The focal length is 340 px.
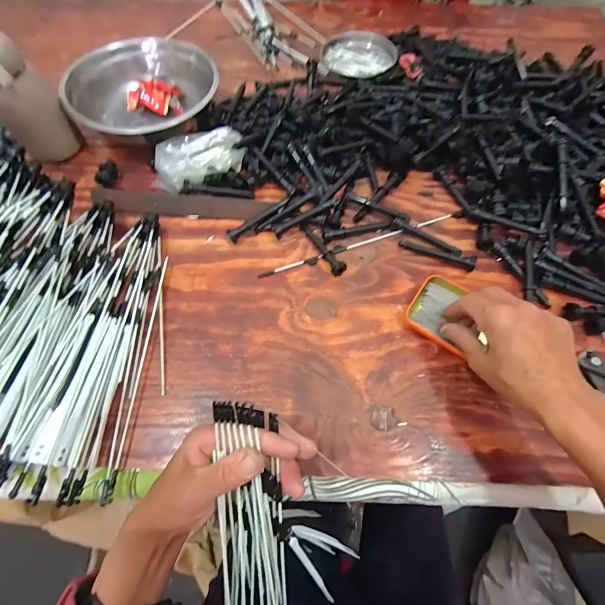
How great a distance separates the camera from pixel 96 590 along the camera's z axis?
294mm

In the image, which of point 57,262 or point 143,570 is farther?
point 57,262

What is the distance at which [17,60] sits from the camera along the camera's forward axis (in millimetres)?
425

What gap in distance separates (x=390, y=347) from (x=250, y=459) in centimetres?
20.1

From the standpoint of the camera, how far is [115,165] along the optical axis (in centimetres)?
50.4

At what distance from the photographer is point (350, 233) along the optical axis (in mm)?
448

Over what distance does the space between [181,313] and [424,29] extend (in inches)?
30.11

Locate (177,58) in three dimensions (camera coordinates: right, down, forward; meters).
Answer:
(-0.197, -0.385, 0.530)

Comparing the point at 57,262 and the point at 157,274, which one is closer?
the point at 57,262

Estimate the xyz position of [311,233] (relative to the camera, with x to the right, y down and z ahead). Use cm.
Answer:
(1.2, -9.0, 44.0)

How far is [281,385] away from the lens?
1.206 feet

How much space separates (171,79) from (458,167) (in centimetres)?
49.3

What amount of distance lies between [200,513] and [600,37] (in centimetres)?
105.8

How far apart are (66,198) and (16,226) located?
2.45 inches

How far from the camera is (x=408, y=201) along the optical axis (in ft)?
1.580

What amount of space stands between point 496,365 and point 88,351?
385 mm

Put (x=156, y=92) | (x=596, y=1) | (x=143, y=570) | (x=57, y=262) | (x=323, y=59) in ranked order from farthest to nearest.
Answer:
(x=596, y=1) → (x=323, y=59) → (x=156, y=92) → (x=57, y=262) → (x=143, y=570)

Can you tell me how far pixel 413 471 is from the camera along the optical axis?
0.335 metres

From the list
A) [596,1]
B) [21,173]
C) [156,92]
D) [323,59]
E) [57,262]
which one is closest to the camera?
[57,262]

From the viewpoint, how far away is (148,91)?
55.9 cm

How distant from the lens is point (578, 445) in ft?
0.796

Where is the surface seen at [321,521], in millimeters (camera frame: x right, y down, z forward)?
(30, 339, 521)

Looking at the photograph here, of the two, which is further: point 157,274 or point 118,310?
point 157,274
